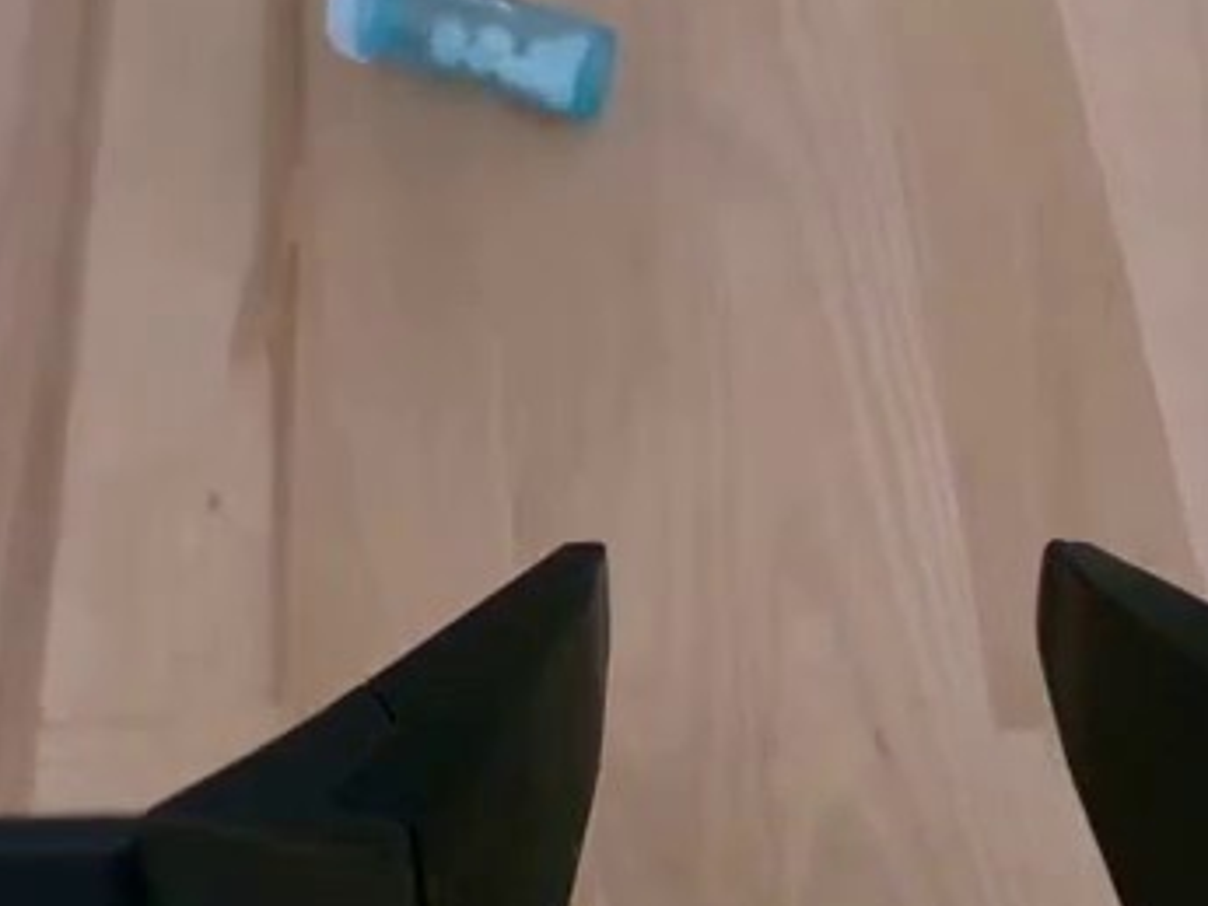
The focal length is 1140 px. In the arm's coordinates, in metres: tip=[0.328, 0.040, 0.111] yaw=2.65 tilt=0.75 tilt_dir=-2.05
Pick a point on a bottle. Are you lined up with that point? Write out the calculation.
Bottle: pixel (414, 19)
Spot straight below the gripper: (771, 721)
Error right in the picture ≈ -0.079 m
Error up in the picture ≈ 0.154 m
Picture right, in the arm's axes = (cos(yaw), sin(yaw)) = (cos(2.65), sin(2.65)) = (-0.882, 0.472)
Picture up, in the arm's axes = (-sin(yaw), cos(yaw)) = (-0.472, -0.882)
Move = error right × picture right + error up × picture up = -0.079 × (-0.882, 0.472) + 0.154 × (-0.472, -0.882) = (-0.003, -0.173) m
Goal = tip + move = (0.328, 0.040) + (-0.003, -0.173) = (0.325, -0.133) m
Distance to move = √((-0.003)² + (-0.173)²) = 0.173 m
Lined up (within 0.02 m)? 0.173 ≥ 0.02, so no
